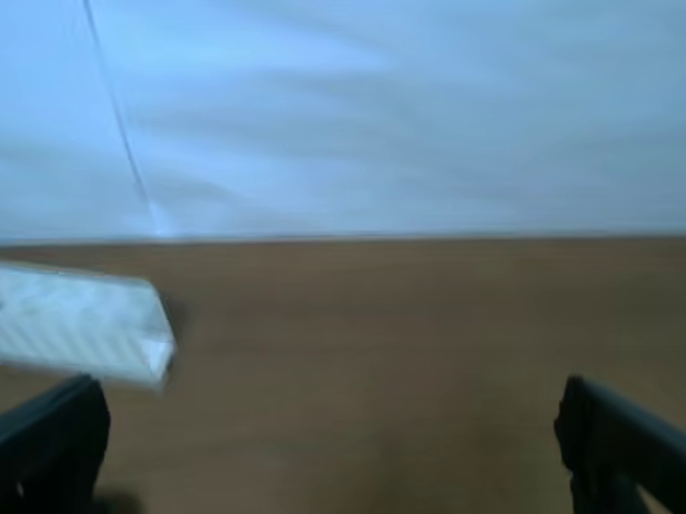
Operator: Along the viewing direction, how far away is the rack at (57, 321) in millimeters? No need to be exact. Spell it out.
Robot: four hundred eighteen millimetres
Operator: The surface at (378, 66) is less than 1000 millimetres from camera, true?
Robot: yes
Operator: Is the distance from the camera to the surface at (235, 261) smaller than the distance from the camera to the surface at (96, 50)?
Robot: no
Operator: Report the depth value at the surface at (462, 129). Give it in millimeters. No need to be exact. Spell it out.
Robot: five hundred nine millimetres
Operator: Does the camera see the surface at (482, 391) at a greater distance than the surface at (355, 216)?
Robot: no
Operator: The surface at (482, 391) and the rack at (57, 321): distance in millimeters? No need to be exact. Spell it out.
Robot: four hundred five millimetres
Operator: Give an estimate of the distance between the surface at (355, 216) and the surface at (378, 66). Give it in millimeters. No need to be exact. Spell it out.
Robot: one hundred ninety-one millimetres
